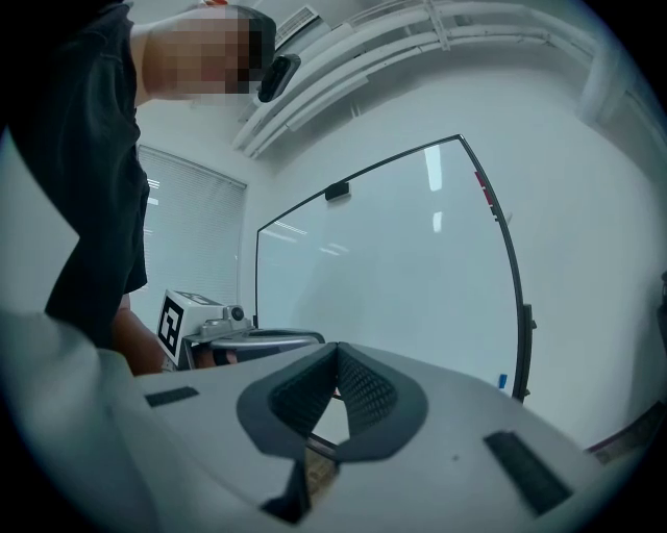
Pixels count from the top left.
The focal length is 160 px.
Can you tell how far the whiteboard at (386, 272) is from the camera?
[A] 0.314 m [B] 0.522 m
B
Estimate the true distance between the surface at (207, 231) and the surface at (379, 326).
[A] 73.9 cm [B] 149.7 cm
B
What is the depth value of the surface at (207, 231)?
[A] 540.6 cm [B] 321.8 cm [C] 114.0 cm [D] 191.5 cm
C
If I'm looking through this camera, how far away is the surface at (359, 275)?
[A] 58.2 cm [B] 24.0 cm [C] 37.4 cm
A
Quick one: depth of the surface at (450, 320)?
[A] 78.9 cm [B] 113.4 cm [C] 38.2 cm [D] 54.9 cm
C
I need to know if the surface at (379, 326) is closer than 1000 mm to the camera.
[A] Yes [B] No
A
